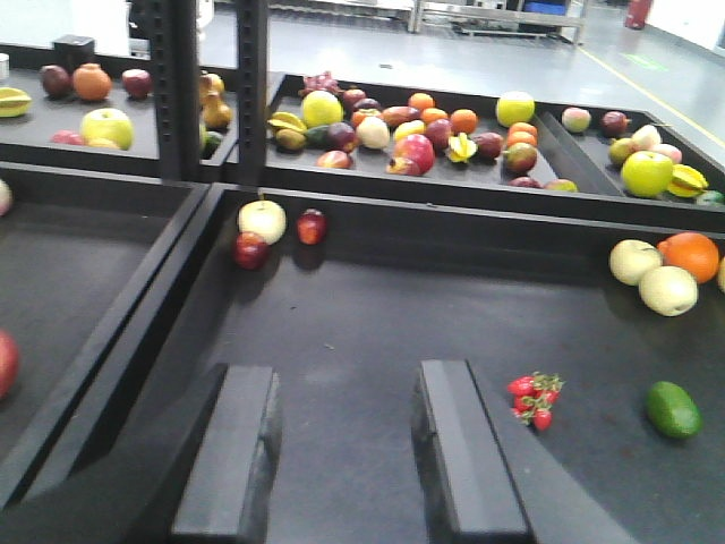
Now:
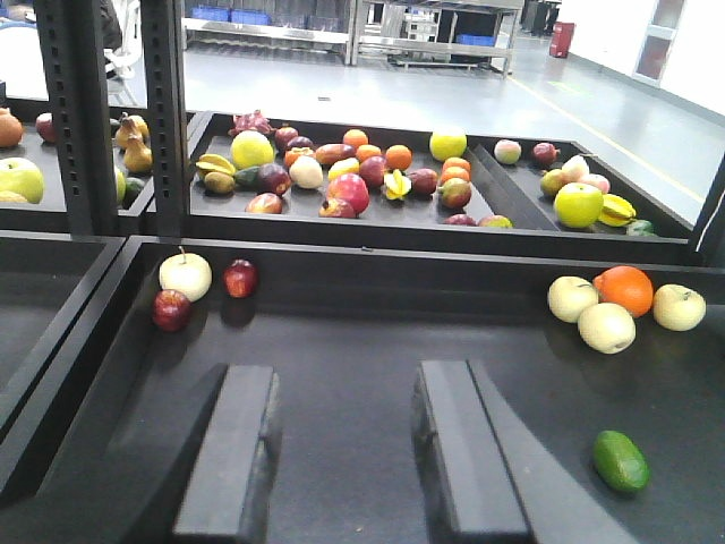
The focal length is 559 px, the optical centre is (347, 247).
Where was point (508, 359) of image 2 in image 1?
[566, 314]
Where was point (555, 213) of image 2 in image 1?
[622, 181]
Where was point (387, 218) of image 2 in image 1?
[451, 178]
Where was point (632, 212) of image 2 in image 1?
[703, 183]
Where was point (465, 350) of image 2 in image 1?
[523, 304]
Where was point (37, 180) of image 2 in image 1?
[127, 130]
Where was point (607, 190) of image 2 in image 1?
[679, 160]
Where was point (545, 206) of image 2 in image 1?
[612, 174]
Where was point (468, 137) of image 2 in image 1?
[536, 103]
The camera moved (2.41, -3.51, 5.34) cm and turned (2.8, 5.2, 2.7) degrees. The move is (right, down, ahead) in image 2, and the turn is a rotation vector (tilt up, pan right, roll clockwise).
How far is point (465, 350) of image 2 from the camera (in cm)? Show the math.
Match in image 1: (523, 304)
Lens distortion: small
Corrected for the turn = (523, 304) rotated by (-2.8, -5.2, -2.7) degrees = (473, 323)
Disparity in y = 323 - 350 = -27 px
Pixels from centre = 323 - 247 = 76 px
Depth = (focal length * move down - pixels from centre * move ahead) / disparity = (559 * (-3.51) - 76 * 5.34) / (-27) = (-1962.09 - 405.84) / (-27) = -2367.93 / (-27) = 87.7 cm
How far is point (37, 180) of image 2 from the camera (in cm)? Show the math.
Match in image 1: (127, 130)
Lens distortion: small
Corrected for the turn = (127, 130) rotated by (-2.8, -5.2, -2.7) degrees = (63, 166)
Disparity in x = 63 - 37 = 26 px
Pixels from centre = 63 - 347 = -284 px
Depth = (focal length * move right - pixels from centre * move ahead) / disparity = (559 * 2.41 - (-284) * 5.34) / 26 = (1347.19 - (-1516.56)) / 26 = 2863.75 / 26 = 110.1 cm
